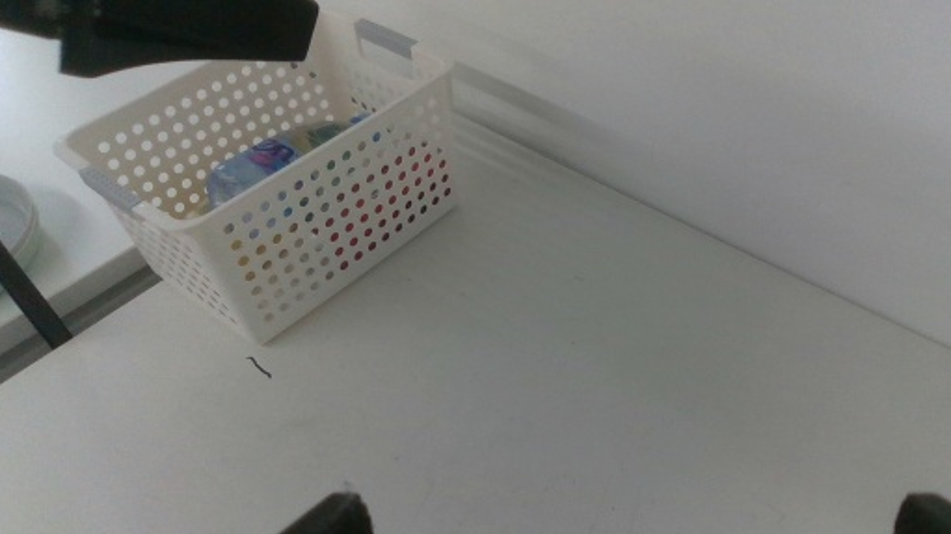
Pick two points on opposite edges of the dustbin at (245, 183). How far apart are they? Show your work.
Actual size ~ 28.3 cm
Edge pixels: (144, 256), (428, 52)
Size in the image = sqrt((428 - 144)**2 + (256 - 52)**2) = 350 px
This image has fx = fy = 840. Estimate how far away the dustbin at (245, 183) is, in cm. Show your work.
Depth = focal length * actual size / size in the image = 840 * 28.3 / 350 = 67.9 cm
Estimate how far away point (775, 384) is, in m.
0.648
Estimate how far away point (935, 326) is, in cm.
66.2
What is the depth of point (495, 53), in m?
0.809
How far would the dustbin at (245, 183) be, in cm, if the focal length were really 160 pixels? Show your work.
Depth = focal length * actual size / size in the image = 160 * 28.3 / 350 = 12.9 cm
